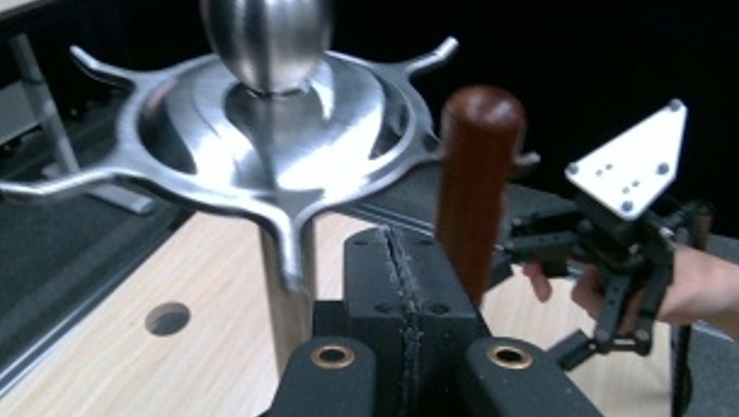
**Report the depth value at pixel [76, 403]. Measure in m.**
0.488

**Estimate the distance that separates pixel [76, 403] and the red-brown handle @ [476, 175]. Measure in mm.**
511

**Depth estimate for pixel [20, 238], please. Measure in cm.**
164.5

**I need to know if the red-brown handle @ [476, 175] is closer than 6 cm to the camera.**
No

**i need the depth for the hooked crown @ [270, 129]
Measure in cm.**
12.9

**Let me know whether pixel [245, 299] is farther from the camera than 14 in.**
Yes

